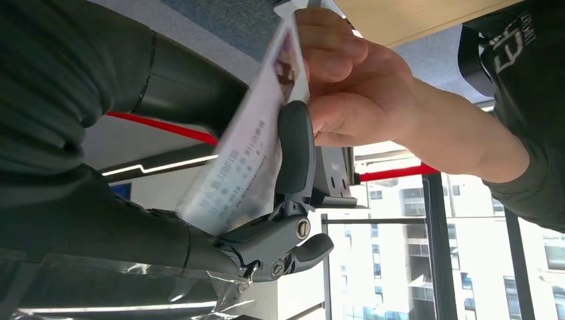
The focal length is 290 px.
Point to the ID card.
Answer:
(250, 143)

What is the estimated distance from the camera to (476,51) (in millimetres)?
833

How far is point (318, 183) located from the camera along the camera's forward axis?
118.1cm

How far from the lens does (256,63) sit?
210.7cm
